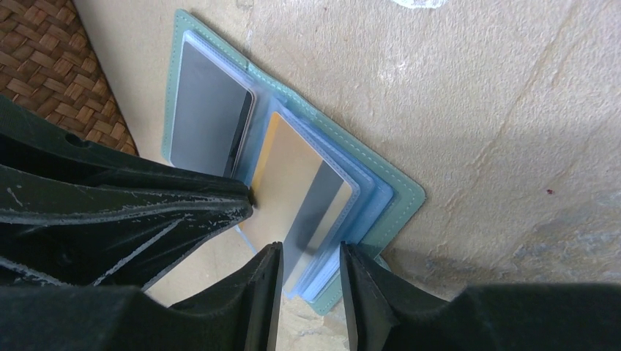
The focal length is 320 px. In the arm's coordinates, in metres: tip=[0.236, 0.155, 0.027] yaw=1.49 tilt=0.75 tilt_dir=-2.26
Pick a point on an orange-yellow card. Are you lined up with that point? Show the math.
Orange-yellow card: pixel (293, 182)
Spot straight below the gripper: (325, 246)
Error right in the image ≈ -0.018 m
Error up in the image ≈ 0.031 m
Image right, in the arm's axes = (cos(yaw), sin(yaw)) = (cos(1.49), sin(1.49)) = (0.081, 0.997)
Image up, in the arm's axes = (-sin(yaw), cos(yaw)) = (-0.997, 0.081)
Move = error right × image right + error up × image up = -0.018 × (0.081, 0.997) + 0.031 × (-0.997, 0.081) = (-0.032, -0.015) m
New position = tip + move = (0.236, 0.155) + (-0.032, -0.015) = (0.204, 0.140) m
Distance to move = √((-0.032)² + (-0.015)²) = 0.035 m
Lined up (within 0.02 m)? 0.035 ≥ 0.02, so no
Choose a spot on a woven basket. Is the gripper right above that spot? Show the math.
Woven basket: pixel (66, 67)
Spot straight below the gripper: (325, 246)
Error right in the image ≈ -0.214 m
Error up in the image ≈ 0.084 m
Image right, in the arm's axes = (cos(yaw), sin(yaw)) = (cos(1.49), sin(1.49)) = (0.081, 0.997)
Image up, in the arm's axes = (-sin(yaw), cos(yaw)) = (-0.997, 0.081)
Move = error right × image right + error up × image up = -0.214 × (0.081, 0.997) + 0.084 × (-0.997, 0.081) = (-0.101, -0.207) m
New position = tip + move = (0.236, 0.155) + (-0.101, -0.207) = (0.135, -0.052) m
Distance to move = √((-0.101)² + (-0.207)²) = 0.230 m
Lined up (within 0.02 m)? 0.230 ≥ 0.02, so no
